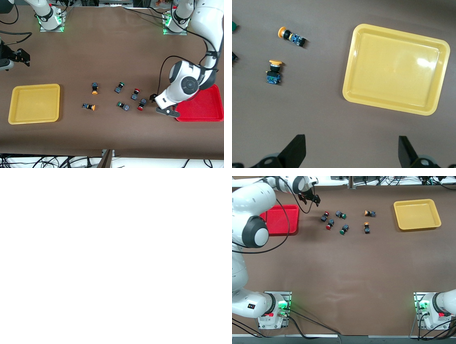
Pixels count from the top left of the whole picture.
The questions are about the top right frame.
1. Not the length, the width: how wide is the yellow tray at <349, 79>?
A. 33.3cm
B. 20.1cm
A. 33.3cm
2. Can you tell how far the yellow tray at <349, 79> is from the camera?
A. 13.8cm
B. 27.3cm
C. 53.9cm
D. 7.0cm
C. 53.9cm
